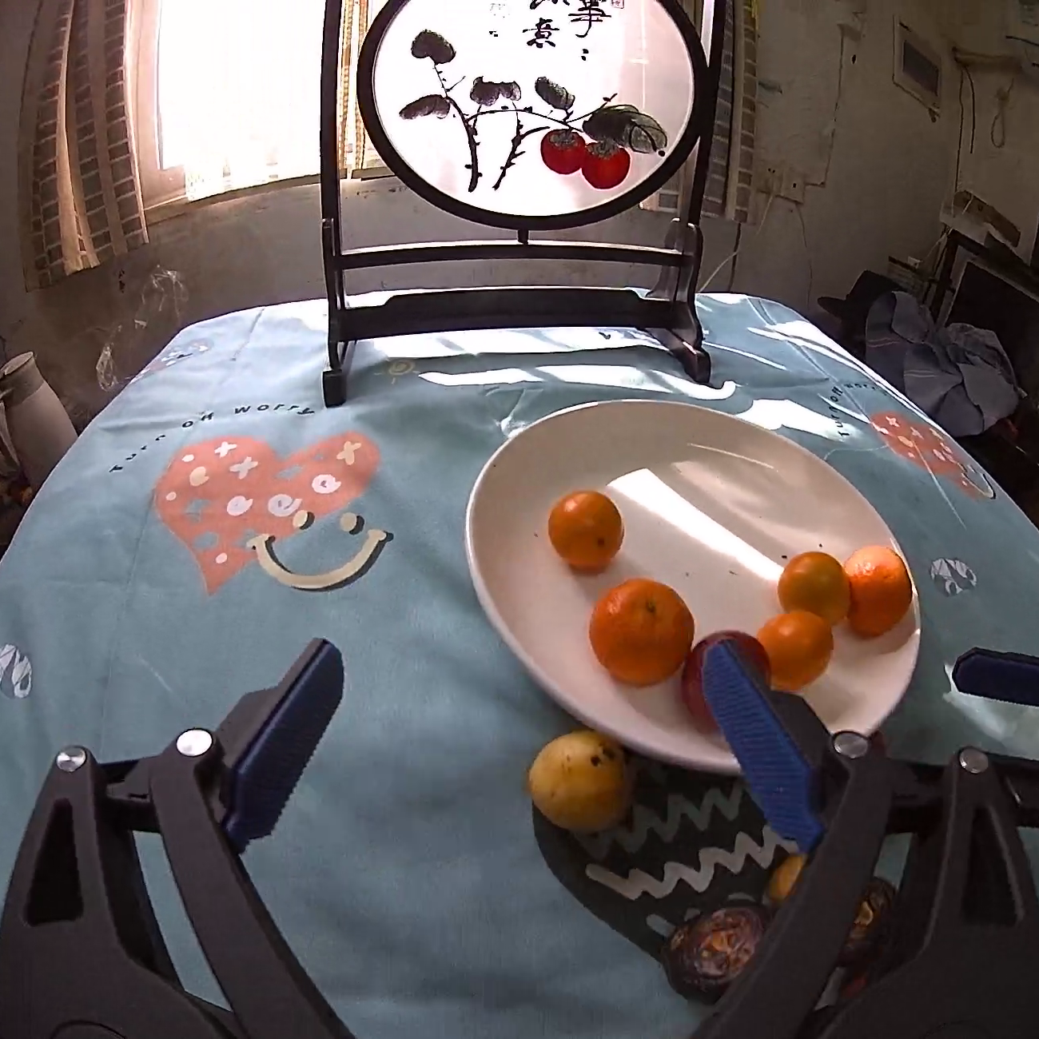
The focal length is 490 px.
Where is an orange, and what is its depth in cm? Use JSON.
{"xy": [642, 626], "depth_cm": 18.7}
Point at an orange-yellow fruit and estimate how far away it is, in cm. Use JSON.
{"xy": [811, 582], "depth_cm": 21.0}
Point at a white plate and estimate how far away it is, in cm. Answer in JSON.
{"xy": [718, 499], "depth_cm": 30.0}
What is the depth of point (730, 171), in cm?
77.2
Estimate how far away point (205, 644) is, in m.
0.195
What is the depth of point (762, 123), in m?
0.813
